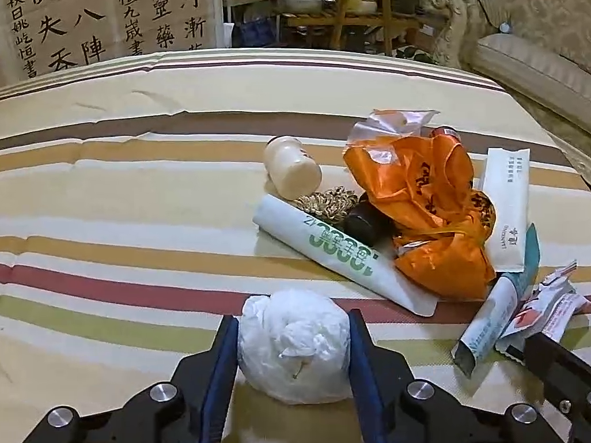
- The white crumpled paper ball is the goal; which way does the rolled paper tube move relative to the camera: farther or closer?
(a) farther
(b) closer
- (b)
- In the photo, is the orange plastic bag at x=424, y=208 right or left of the rolled paper tube?
(a) right
(b) left
- (a)
- Is the small cream bottle at a larger or smaller distance from the camera than the white crumpled paper ball? Pick farther or closer.
(a) closer
(b) farther
- (b)
- Does the small cream bottle have a width above 3.8 cm?
(a) Yes
(b) No
- (b)
- The orange plastic bag at x=424, y=208 stays where it is. Does the white crumpled paper ball need to be moved left or right to reach it?
(a) right
(b) left
- (a)
